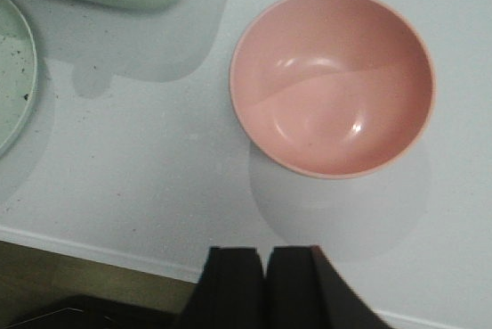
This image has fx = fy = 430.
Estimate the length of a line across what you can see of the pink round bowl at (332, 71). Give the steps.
Real size: about 13.5 cm
Edge pixels: (229, 83), (433, 83)
Size in pixels = 433 - 229 = 204 px
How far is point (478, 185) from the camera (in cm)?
32.7
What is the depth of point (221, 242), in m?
0.32
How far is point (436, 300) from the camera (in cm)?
30.4
